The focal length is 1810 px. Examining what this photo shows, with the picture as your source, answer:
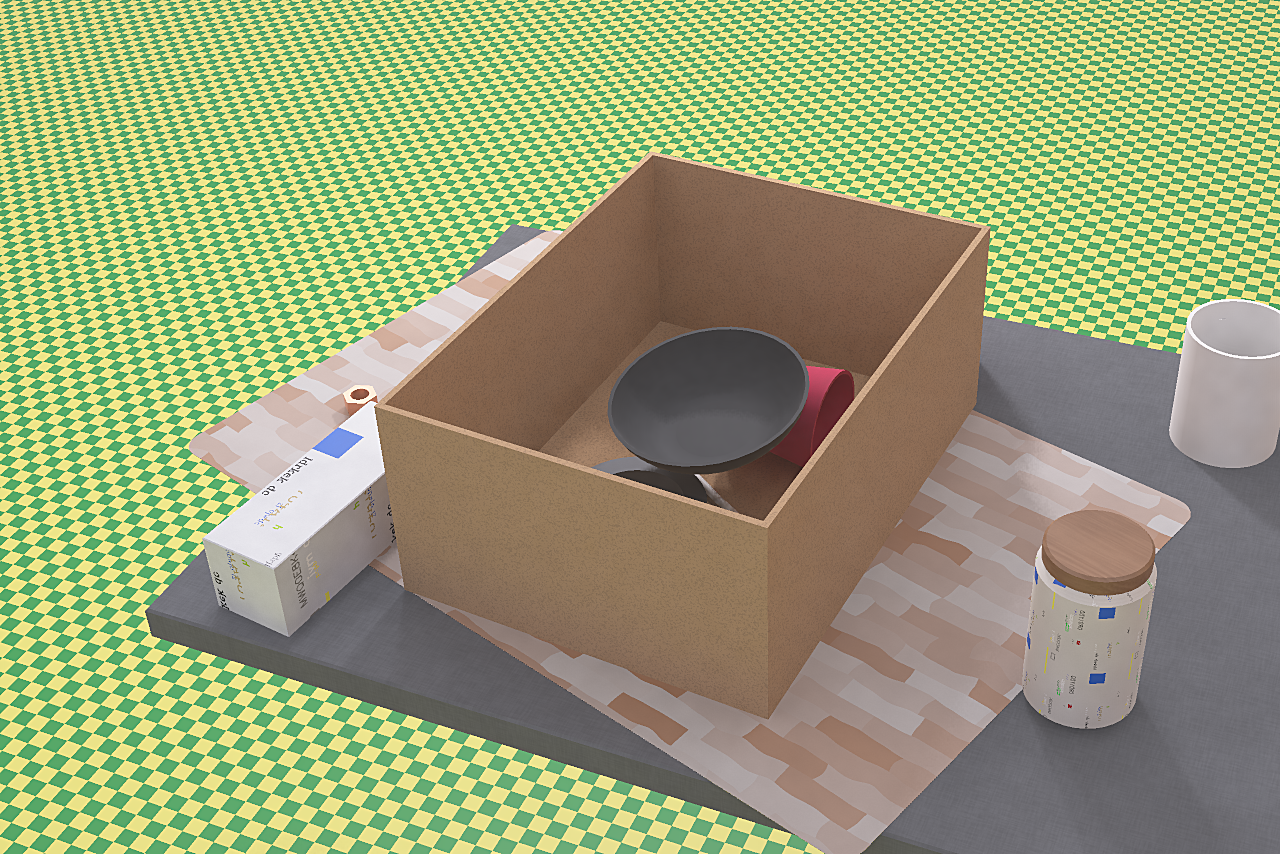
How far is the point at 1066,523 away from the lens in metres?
1.168

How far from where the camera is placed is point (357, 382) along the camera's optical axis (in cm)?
156.7

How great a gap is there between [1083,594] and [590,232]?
1.705ft

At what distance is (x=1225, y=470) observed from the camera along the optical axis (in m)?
1.418

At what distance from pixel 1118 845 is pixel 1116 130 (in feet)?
7.652

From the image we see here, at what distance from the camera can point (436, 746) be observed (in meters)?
2.125

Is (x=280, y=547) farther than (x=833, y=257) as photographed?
No

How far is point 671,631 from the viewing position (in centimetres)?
122.5

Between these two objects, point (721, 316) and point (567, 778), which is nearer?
point (721, 316)

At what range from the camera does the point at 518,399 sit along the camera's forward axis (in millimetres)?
1419

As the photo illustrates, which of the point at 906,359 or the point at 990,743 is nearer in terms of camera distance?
the point at 990,743

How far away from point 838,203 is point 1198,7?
2488mm

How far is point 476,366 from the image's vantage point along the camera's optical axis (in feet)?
4.420

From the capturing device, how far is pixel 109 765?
6.972 ft

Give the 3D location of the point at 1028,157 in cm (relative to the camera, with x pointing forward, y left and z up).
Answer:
(318.5, -68.4, 47.5)

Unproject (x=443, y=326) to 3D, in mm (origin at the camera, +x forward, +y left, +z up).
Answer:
(1631, 177, 91)

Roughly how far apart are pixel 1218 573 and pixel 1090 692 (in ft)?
0.674

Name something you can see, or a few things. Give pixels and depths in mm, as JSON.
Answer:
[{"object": "box", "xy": [305, 530], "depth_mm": 1305}, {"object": "bowl", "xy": [709, 399], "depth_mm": 1414}]
